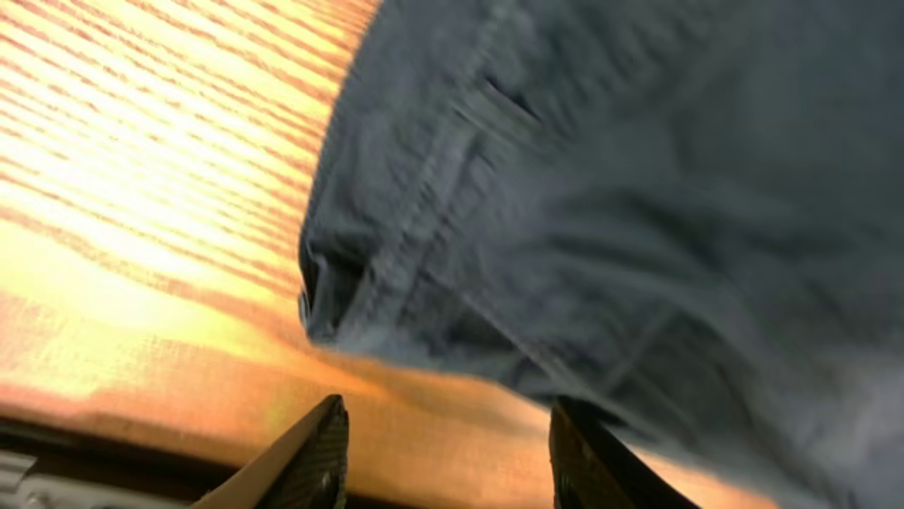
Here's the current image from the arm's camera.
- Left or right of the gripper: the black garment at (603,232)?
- right
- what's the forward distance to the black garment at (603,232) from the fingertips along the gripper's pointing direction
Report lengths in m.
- 0.096 m
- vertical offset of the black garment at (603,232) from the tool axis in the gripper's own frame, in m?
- up by 0.001 m
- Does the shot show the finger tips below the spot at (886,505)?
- no
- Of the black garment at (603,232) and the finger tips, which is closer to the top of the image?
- the black garment at (603,232)
